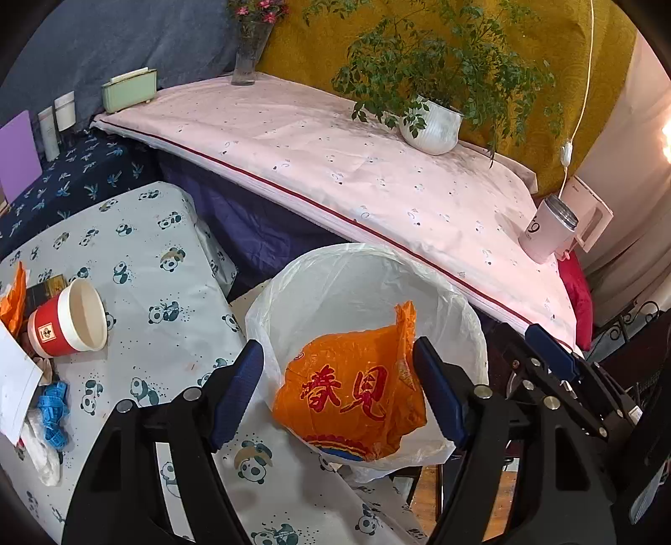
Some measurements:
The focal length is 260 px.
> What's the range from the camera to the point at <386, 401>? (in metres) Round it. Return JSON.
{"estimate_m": 0.11}
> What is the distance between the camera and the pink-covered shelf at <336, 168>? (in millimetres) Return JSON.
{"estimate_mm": 398}
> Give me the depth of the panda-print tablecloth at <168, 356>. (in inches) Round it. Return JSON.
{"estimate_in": 7}
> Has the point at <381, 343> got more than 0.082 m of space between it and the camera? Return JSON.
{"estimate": true}
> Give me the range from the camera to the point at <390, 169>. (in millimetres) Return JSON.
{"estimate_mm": 449}
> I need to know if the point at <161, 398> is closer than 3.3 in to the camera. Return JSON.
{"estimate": false}
